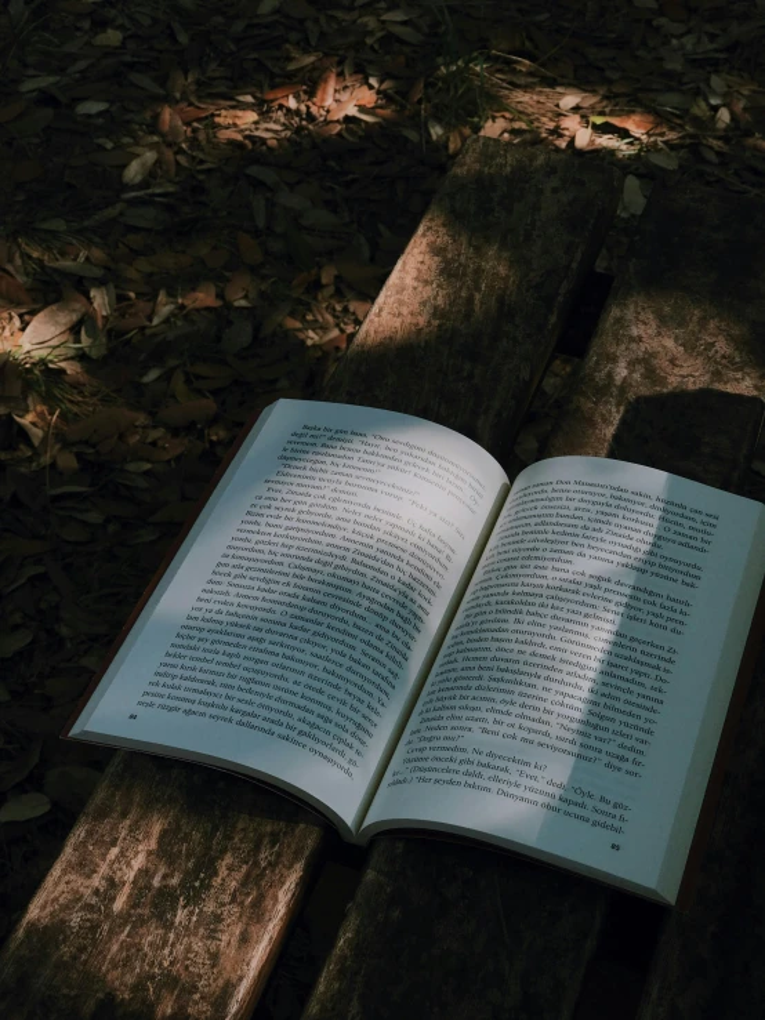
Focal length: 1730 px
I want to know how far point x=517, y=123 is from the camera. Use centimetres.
~142.7 centimeters
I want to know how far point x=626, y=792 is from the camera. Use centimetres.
~73.7 centimeters
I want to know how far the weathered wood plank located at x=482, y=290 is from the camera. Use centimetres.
~94.5 centimeters
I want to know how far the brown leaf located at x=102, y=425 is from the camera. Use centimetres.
~120.4 centimeters
